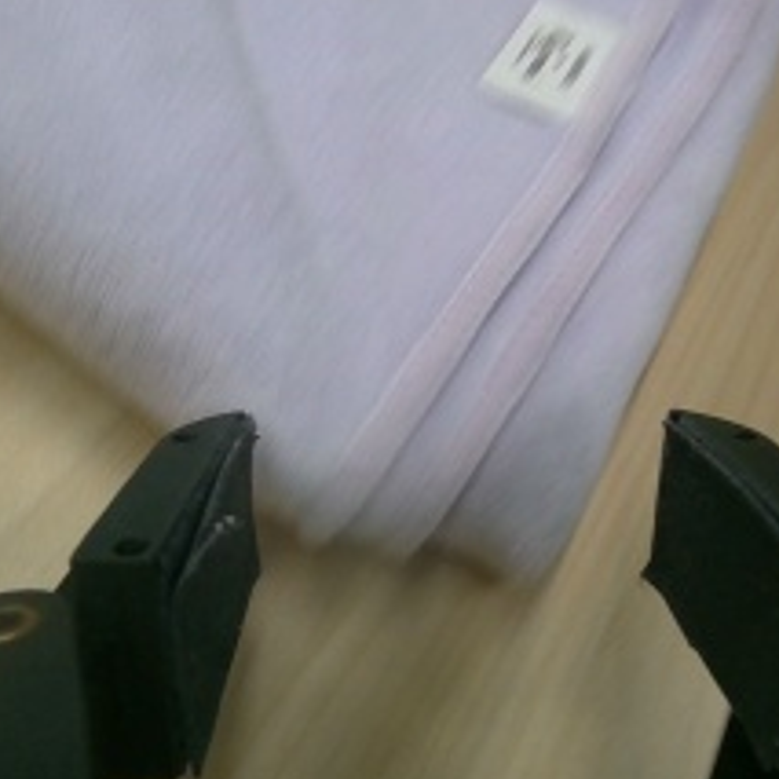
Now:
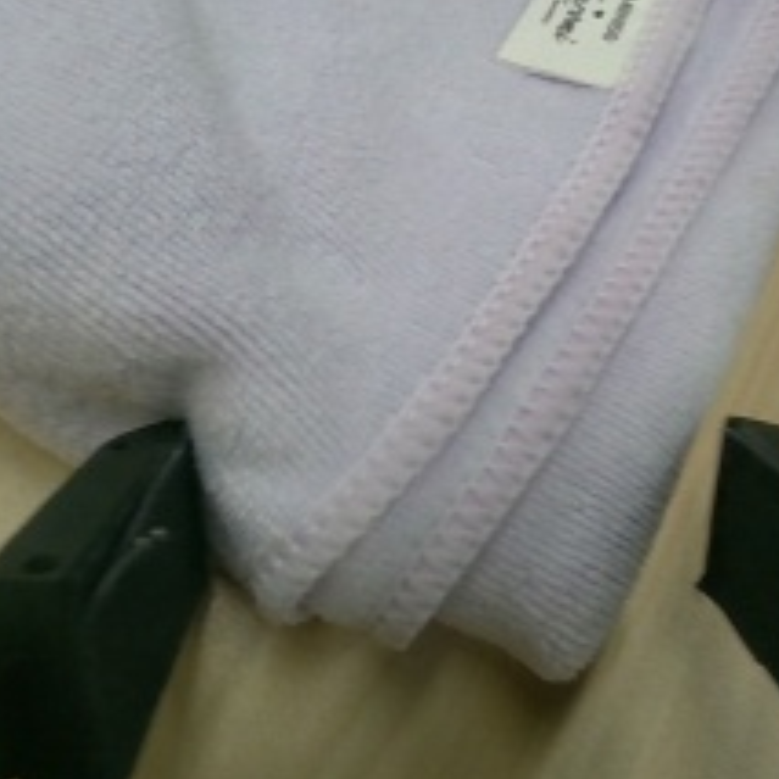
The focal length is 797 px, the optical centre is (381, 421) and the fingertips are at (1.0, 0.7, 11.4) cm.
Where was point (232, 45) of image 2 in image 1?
[267, 65]
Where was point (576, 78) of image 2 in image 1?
[538, 112]
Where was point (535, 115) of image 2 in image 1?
[504, 139]
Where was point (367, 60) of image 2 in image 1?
[372, 84]
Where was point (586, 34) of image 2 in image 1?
[549, 78]
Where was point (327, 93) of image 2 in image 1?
[340, 111]
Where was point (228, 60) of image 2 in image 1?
[264, 78]
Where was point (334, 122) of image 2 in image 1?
[345, 136]
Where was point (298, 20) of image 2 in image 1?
[319, 46]
